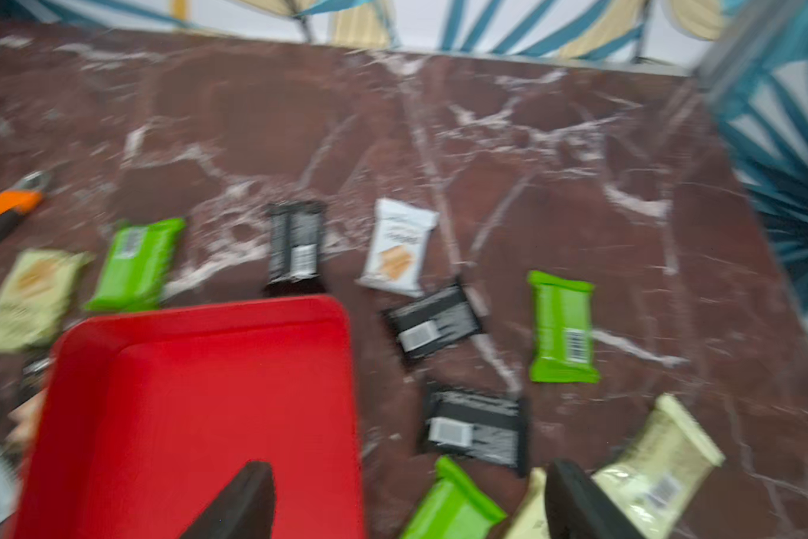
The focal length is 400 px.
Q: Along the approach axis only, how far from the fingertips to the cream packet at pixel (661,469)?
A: about 131 mm
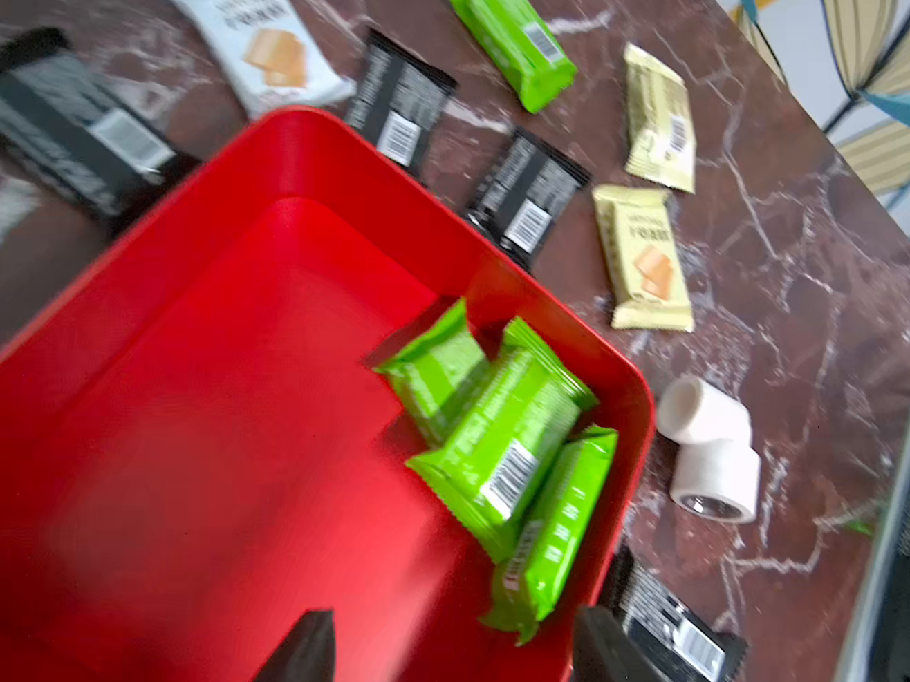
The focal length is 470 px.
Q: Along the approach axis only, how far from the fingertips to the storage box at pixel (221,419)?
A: about 93 mm
